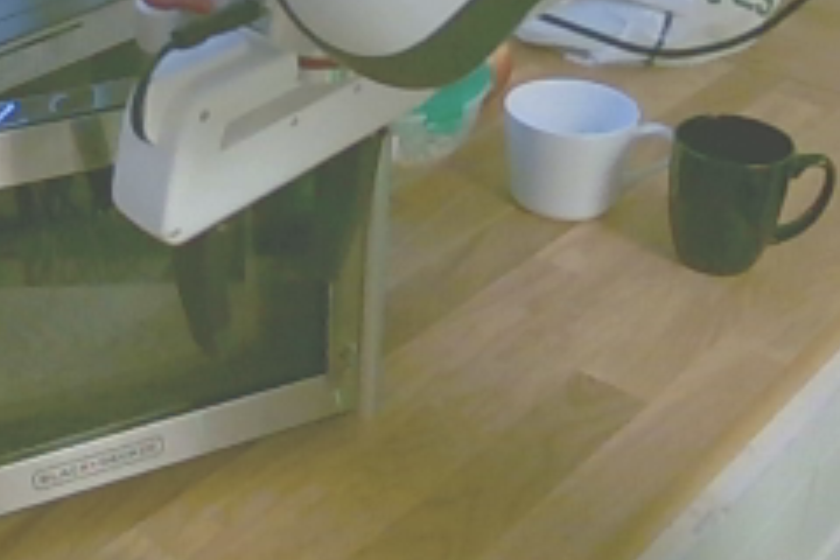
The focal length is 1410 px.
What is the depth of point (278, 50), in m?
0.58
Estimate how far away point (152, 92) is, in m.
0.55
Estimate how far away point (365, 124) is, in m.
0.66
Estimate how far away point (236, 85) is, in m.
0.57
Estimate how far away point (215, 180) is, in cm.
58.6
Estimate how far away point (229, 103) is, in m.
0.57
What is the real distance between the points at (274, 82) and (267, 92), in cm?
0.5
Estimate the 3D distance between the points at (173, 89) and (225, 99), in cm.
2.2
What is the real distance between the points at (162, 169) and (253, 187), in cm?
5.7
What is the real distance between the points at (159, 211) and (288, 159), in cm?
7.4
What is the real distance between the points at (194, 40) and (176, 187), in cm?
6.1
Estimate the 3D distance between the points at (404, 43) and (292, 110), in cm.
17.8
